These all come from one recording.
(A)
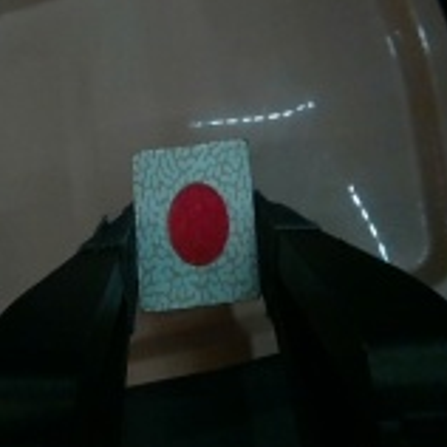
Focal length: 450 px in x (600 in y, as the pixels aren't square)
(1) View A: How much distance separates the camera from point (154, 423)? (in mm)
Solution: Roughly 171 mm.
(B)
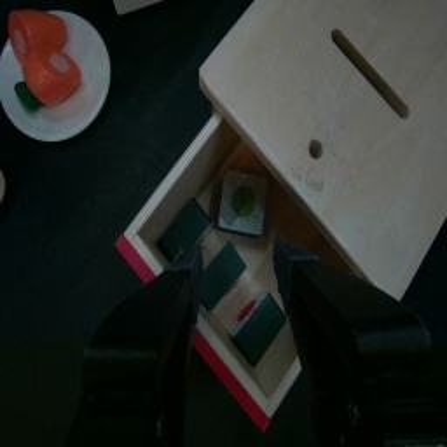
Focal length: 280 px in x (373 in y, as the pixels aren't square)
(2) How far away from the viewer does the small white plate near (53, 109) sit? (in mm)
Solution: Its depth is about 249 mm.
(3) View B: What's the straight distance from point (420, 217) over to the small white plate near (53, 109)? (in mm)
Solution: It's about 294 mm.
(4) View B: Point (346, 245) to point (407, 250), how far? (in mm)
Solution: They're about 35 mm apart.
